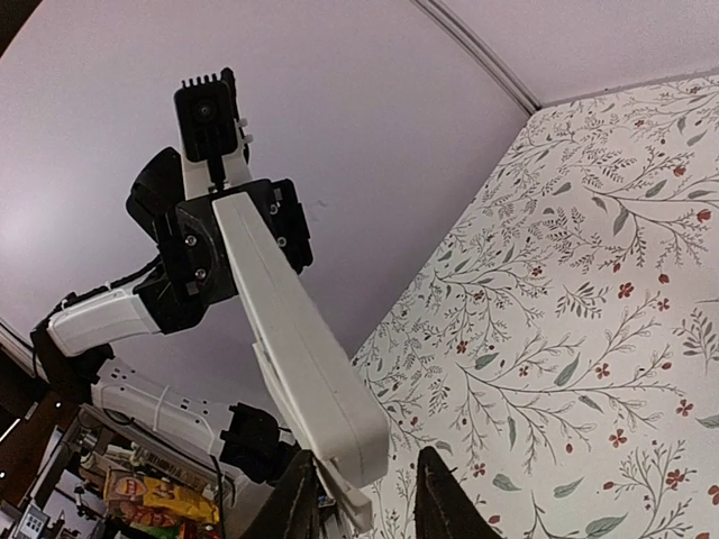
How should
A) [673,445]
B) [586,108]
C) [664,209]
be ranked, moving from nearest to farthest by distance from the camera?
[673,445] < [664,209] < [586,108]

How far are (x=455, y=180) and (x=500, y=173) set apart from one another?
99mm

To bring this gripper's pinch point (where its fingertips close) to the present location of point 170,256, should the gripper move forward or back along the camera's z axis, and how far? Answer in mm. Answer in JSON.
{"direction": "forward", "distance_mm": 143}

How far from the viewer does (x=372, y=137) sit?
0.66 meters

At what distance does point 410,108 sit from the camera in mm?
661

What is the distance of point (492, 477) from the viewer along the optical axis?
288 millimetres

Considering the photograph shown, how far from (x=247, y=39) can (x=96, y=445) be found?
980mm

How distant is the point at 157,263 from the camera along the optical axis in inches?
13.81

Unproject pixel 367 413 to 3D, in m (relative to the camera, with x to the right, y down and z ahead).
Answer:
(0.002, 0.035, 0.087)

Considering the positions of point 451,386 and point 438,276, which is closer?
point 451,386

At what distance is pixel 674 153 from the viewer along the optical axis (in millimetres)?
308

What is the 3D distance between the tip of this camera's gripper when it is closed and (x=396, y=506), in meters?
0.33

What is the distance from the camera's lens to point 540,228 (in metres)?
0.45

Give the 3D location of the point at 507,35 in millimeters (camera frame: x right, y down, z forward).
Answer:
(265, -421, 574)

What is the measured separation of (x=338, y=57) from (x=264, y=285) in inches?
24.24

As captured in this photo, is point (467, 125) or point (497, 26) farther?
point (467, 125)

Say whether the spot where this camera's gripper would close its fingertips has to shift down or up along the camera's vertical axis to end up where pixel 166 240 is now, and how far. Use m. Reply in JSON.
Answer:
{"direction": "up", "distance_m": 0.070}

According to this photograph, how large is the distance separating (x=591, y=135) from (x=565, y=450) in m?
0.43

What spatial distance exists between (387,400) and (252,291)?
416 millimetres

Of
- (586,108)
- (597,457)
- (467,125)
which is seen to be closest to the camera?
(597,457)

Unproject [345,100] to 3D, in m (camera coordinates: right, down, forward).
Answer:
(-0.028, -0.293, 0.631)

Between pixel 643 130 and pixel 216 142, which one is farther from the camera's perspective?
pixel 643 130

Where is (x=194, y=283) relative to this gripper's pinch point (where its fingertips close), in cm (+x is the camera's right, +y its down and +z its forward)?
(-11.5, -4.1, 15.3)

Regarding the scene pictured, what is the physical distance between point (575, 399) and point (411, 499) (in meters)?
0.27

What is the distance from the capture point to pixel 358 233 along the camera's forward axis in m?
0.68

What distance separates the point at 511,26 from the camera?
0.55 m

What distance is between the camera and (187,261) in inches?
9.53
